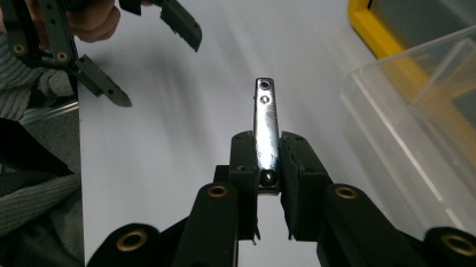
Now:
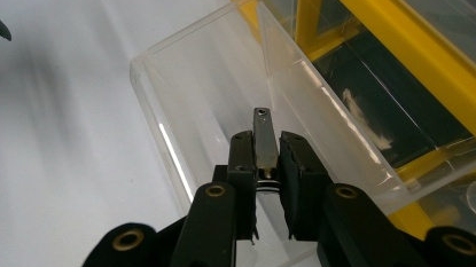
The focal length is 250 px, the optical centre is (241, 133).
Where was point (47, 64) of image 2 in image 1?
[177, 68]
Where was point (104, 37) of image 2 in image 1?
[231, 51]
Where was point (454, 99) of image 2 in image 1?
out of view
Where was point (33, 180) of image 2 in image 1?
[162, 167]
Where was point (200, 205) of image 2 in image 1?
on the gripper
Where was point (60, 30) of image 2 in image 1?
hidden
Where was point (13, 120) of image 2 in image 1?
[144, 112]
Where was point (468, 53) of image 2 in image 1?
out of view
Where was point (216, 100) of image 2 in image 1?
[341, 122]
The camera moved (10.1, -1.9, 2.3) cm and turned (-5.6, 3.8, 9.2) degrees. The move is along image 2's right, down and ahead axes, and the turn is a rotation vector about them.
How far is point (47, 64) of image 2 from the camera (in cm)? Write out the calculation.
In image 1: (177, 68)
Lens distortion: small
Without the rotation = (177, 68) rotated by (5.6, -3.8, -9.2) degrees = (145, 53)
Disparity in x = 145 - 47 = 98 px
Pixels from centre = 145 - 241 = -96 px
Depth = (focal length × move right - pixels from centre × move ahead) / disparity = (250 × 10.1 - (-96) × 2.3) / 98 = (2525 - (-220.8)) / 98 = 2745.8 / 98 = 28.0 cm
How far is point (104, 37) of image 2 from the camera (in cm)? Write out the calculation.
In image 1: (231, 51)
Lens distortion: small
Without the rotation = (231, 51) rotated by (5.6, -3.8, -9.2) degrees = (198, 27)
Disparity in x = 198 - 104 = 94 px
Pixels from centre = 198 - 241 = -43 px
Depth = (focal length × move right - pixels from centre × move ahead) / disparity = (250 × 10.1 - (-43) × 2.3) / 94 = (2525 - (-98.9)) / 94 = 2623.9 / 94 = 27.9 cm
